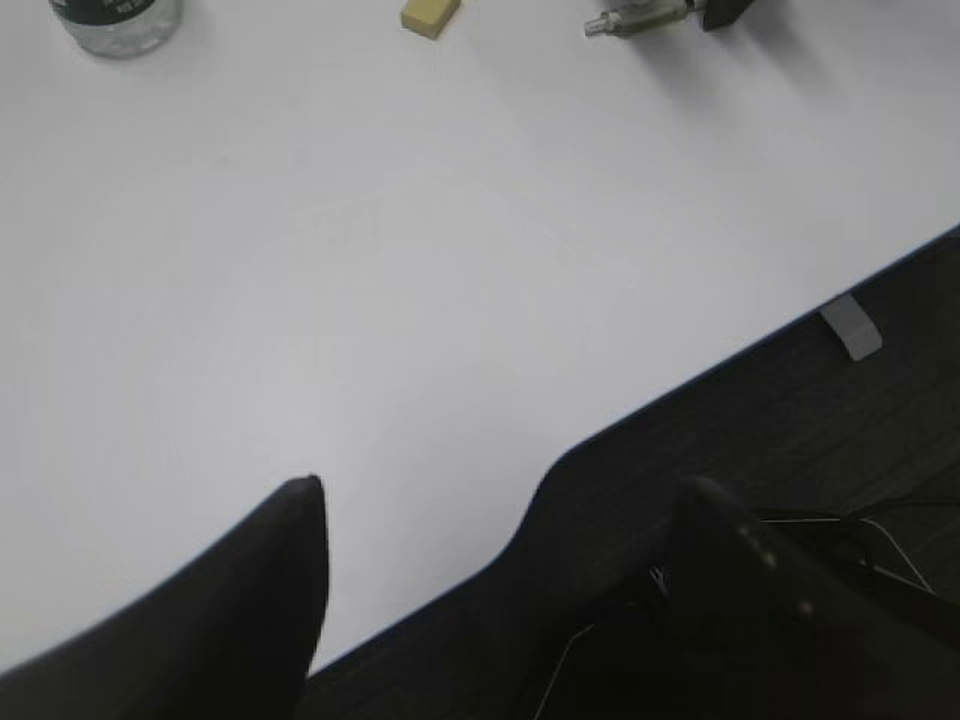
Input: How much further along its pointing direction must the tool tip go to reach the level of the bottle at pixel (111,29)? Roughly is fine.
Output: ~31cm
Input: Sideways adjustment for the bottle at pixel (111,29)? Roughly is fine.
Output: 19cm to the left
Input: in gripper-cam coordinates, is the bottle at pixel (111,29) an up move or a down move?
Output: Up
